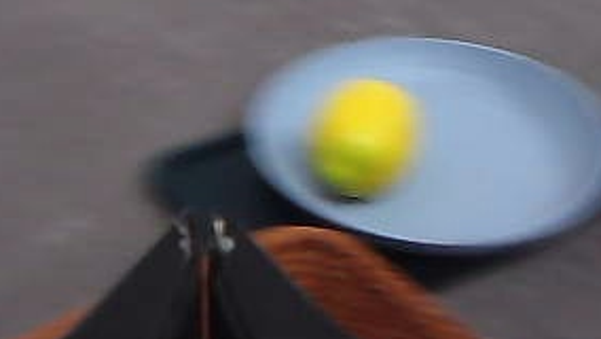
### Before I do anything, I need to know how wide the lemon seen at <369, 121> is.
Probably around 2.2 in.

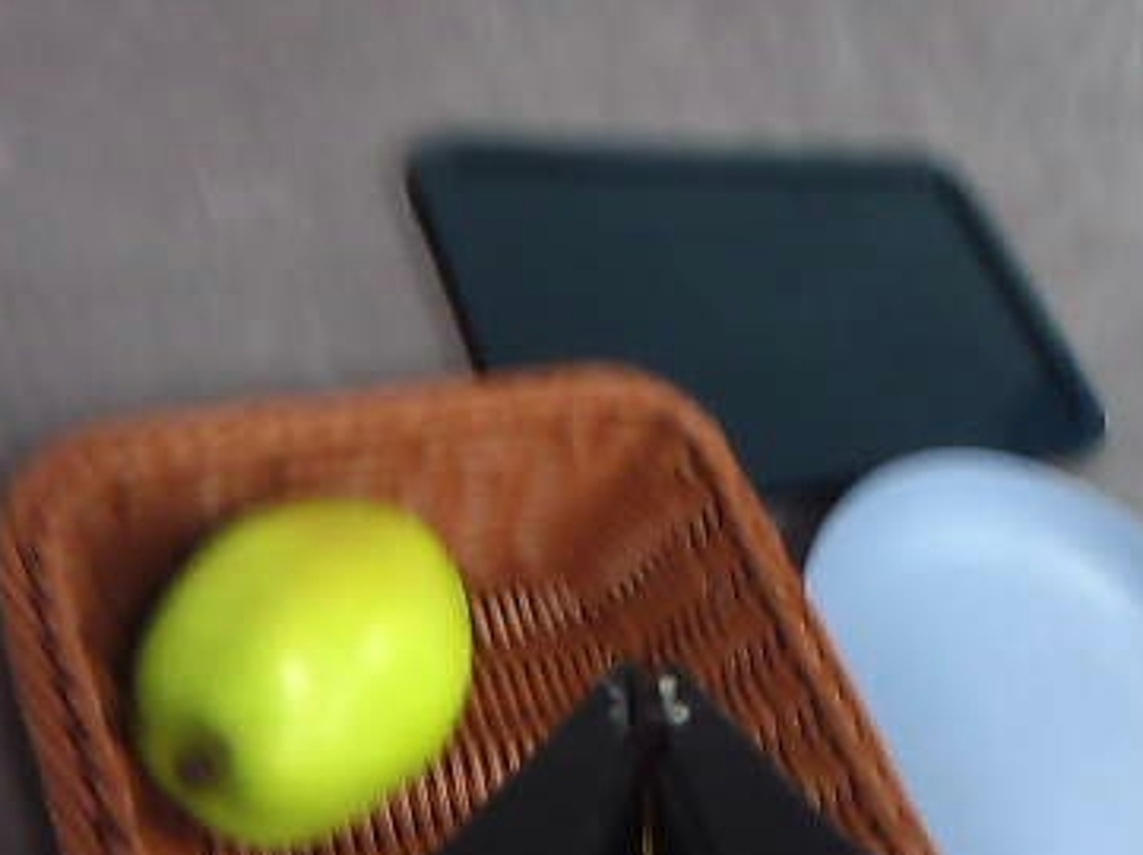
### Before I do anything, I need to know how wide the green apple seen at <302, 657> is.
Probably around 2.9 in.

